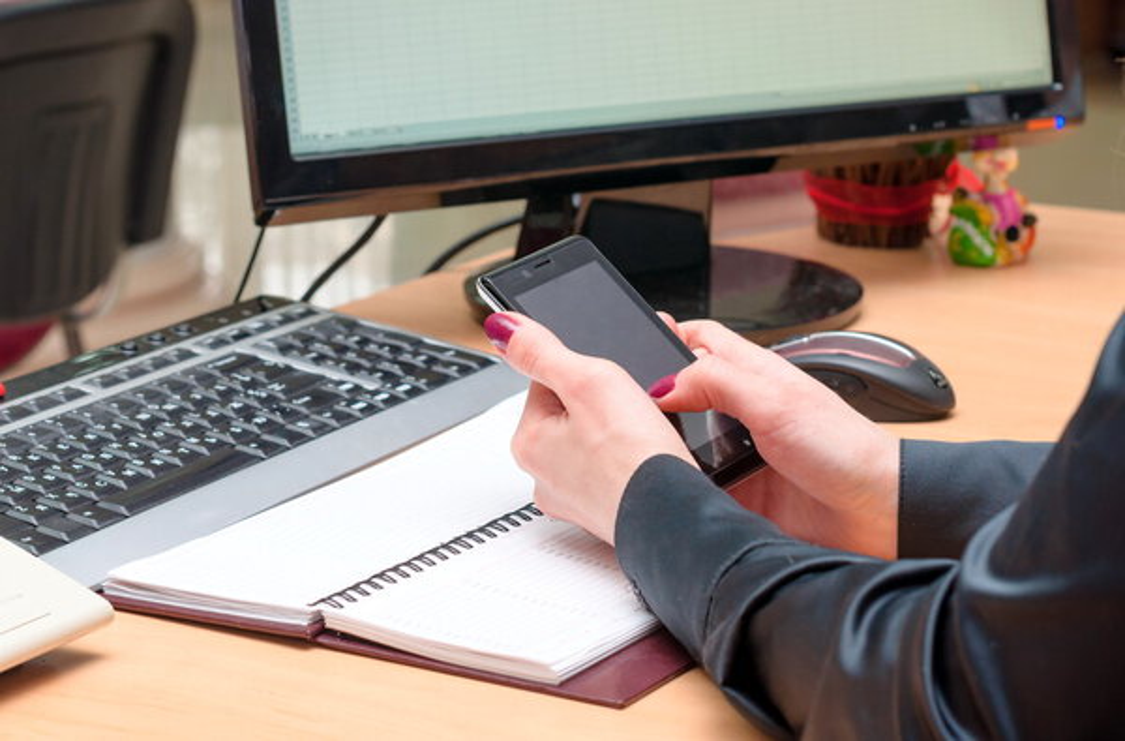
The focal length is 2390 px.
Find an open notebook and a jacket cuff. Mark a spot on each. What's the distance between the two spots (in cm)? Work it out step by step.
Open notebook: pixel (424, 576), depth ≈ 104.3 cm
Jacket cuff: pixel (668, 550), depth ≈ 99.5 cm
Difference across the image ≈ 10.5 cm
Depth difference = 104.3 - 99.5 = 4.8 cm
Straight-line distance = √(difference across the image² + depth difference²) = √(10.5² + 4.8²) = 11.5 cm
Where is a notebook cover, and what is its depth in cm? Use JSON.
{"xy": [584, 685], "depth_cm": 97.4}
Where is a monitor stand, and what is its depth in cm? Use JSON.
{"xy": [694, 261], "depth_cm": 153.1}
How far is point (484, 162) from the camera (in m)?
1.381
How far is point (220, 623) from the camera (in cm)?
103.2
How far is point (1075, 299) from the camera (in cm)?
151.4
